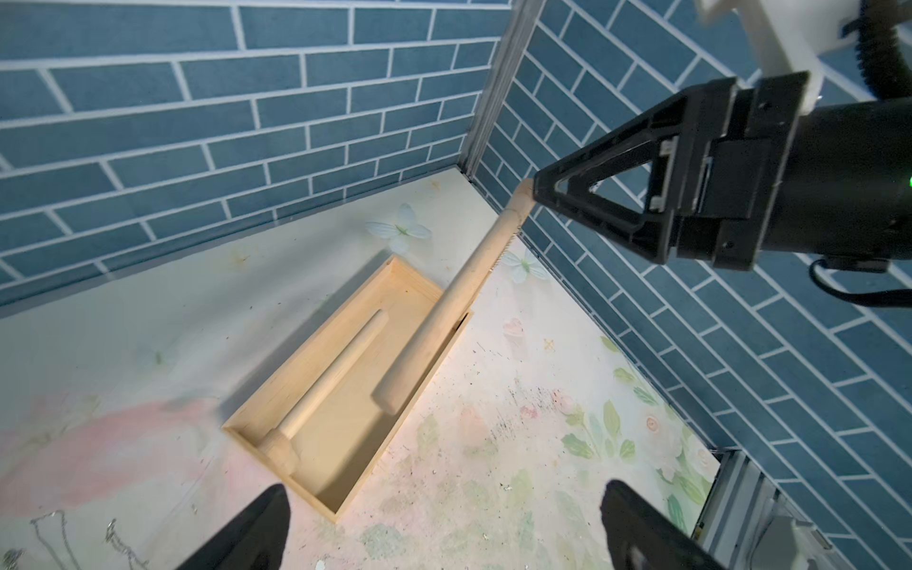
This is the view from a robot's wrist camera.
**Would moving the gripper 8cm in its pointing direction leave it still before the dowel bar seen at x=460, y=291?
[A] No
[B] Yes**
B

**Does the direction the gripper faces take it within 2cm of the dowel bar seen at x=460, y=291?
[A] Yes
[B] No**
A

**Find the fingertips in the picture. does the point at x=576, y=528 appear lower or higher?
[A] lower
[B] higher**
A

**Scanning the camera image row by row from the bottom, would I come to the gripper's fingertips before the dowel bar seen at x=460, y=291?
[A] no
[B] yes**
B

